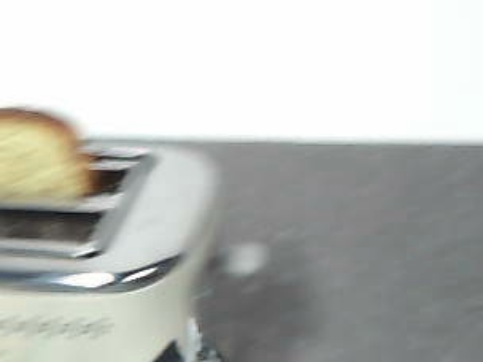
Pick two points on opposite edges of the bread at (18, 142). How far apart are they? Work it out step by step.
True size ≈ 5.7 cm
Edge pixels: (18, 110), (18, 199)
Size in pixels = 199 - 110 = 89 px
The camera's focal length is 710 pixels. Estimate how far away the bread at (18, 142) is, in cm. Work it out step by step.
Distance = focal length · true size / size in pixels = 710 · 5.7 / 89 = 45.5 cm
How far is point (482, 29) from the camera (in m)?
0.732
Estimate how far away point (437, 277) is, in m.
0.628
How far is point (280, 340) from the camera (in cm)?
58.4
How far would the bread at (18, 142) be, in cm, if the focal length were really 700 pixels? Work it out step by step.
Distance = focal length · true size / size in pixels = 700 · 5.7 / 89 = 44.8 cm
